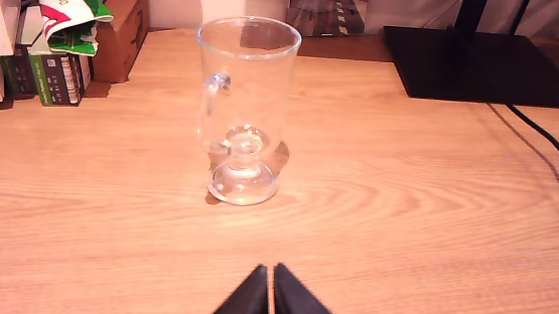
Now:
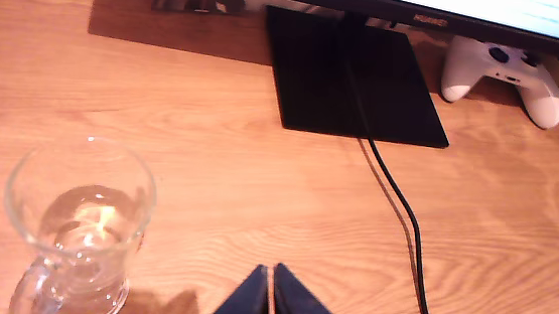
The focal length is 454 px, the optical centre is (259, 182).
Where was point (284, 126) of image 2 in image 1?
[410, 96]
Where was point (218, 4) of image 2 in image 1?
[340, 27]
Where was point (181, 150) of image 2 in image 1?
[317, 109]
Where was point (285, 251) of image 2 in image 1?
[422, 172]
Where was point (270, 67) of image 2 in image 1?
[392, 63]
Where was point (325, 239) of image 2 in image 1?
[464, 166]
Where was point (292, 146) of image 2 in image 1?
[420, 107]
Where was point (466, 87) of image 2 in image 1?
out of view
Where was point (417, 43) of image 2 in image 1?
[542, 45]
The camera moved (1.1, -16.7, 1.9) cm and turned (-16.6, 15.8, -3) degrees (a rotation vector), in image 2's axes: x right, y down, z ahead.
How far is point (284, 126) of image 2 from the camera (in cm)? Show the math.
In image 1: (410, 96)
Lens distortion: small
Corrected for the turn = (410, 96) rotated by (16.6, -15.8, 3) degrees = (295, -38)
Disparity in y = -38 - 126 = -164 px
Pixels from centre = -38 - 182 = -220 px
Depth = (focal length × move down - pixels from centre × move ahead) / disparity = (454 × (-16.7) - (-220) × 1.9) / (-164) = (-7581.8 - (-418)) / (-164) = -7163.8 / (-164) = 43.7 cm
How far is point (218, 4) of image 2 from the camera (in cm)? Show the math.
In image 1: (340, 27)
Lens distortion: small
Corrected for the turn = (340, 27) rotated by (16.6, -15.8, 3) degrees = (229, -136)
Disparity in y = -136 - 4 = -140 px
Pixels from centre = -136 - 182 = -318 px
Depth = (focal length × move down - pixels from centre × move ahead) / disparity = (454 × (-16.7) - (-318) × 1.9) / (-140) = (-7581.8 - (-604.2)) / (-140) = -6977.6 / (-140) = 49.8 cm
